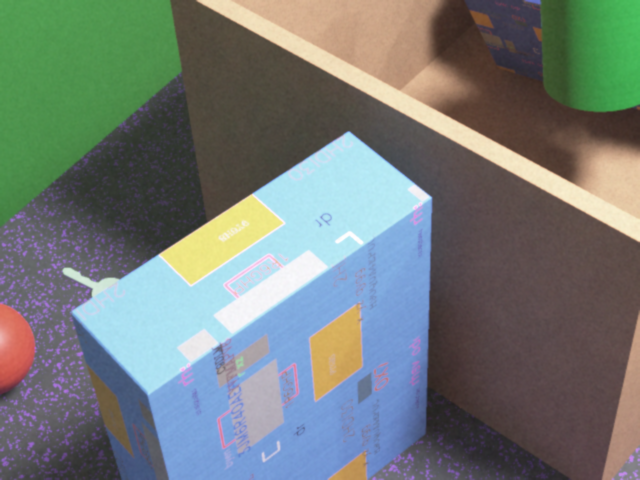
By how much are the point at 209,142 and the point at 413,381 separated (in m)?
0.191

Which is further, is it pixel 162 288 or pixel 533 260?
pixel 533 260

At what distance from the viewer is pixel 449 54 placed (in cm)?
100.7

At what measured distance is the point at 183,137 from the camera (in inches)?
38.12

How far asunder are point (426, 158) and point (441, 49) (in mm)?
346

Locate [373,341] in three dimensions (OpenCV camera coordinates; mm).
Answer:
(27, 51, 688)

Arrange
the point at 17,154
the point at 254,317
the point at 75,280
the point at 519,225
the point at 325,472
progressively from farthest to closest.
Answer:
the point at 17,154 > the point at 75,280 > the point at 325,472 > the point at 519,225 > the point at 254,317

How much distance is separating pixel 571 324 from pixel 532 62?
318 millimetres

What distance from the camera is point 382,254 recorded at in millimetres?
642

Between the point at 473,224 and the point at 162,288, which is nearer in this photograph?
the point at 162,288

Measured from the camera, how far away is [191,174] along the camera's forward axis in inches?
37.20

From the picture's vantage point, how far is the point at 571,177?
3.028ft

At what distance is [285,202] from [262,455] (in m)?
0.131

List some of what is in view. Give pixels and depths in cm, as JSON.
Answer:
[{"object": "box", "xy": [274, 332], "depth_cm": 61.7}]

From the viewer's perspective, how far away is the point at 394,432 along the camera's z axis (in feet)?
2.528

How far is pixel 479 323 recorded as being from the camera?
73.9 centimetres

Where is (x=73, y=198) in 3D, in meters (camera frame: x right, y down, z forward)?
(-0.169, -0.028, 0.935)

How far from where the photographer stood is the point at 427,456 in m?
0.793
